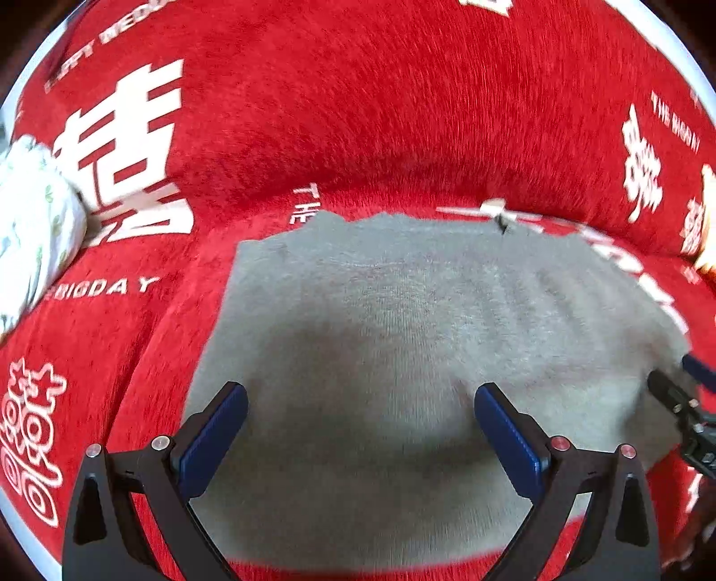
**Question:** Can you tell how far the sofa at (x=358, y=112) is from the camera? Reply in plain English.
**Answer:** Estimated at 23.4 cm.

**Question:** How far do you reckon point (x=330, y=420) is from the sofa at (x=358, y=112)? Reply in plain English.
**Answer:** It comes to 27.8 cm.

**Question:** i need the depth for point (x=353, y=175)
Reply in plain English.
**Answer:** Around 29.8 cm.

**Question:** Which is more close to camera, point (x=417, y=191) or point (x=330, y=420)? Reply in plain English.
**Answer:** Point (x=330, y=420) sits closer.

